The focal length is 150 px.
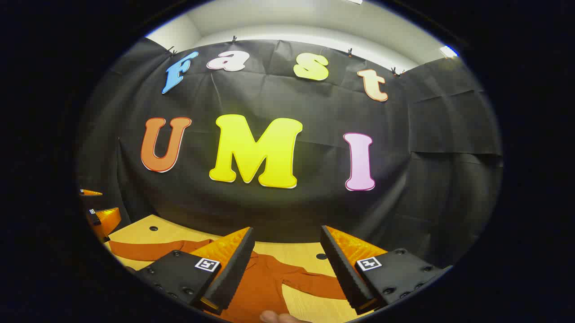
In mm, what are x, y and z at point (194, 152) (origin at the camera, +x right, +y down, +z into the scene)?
(-393, -62, 516)

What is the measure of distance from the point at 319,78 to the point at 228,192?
828 millimetres

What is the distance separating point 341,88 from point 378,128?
347 mm

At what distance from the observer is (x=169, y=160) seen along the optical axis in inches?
19.44

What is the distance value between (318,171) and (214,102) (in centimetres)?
58.2

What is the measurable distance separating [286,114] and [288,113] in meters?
0.01

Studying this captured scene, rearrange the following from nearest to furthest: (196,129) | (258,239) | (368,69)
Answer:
1. (196,129)
2. (258,239)
3. (368,69)

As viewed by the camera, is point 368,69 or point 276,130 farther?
point 368,69

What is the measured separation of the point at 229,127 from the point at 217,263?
57.2 centimetres

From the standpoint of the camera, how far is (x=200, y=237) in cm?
53.3

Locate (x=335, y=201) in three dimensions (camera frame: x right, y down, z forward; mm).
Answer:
(215, 184, 609)

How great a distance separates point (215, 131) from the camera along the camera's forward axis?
0.53 meters

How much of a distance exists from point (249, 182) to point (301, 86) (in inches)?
23.44

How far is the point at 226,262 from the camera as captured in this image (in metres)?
0.07

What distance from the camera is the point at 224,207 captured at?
54.3cm

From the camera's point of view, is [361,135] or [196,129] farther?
[361,135]

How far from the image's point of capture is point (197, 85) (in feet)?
1.73

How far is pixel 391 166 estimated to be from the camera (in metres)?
0.65

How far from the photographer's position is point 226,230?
591 millimetres

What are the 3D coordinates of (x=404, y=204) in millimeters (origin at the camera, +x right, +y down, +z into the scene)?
(684, 263, 611)

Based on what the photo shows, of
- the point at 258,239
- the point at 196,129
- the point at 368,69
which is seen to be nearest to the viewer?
the point at 196,129

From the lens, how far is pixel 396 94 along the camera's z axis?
2.360ft
